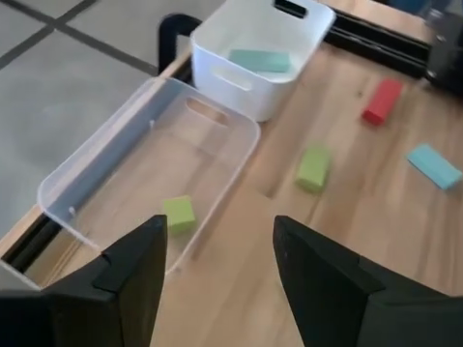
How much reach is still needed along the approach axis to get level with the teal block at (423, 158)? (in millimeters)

286

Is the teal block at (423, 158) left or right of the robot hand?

right

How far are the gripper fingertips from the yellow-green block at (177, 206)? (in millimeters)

210

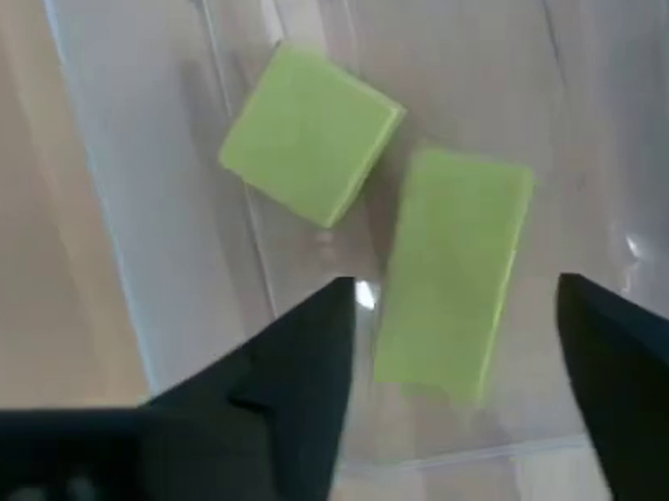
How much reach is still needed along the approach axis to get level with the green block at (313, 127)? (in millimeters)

20

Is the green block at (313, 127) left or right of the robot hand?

left

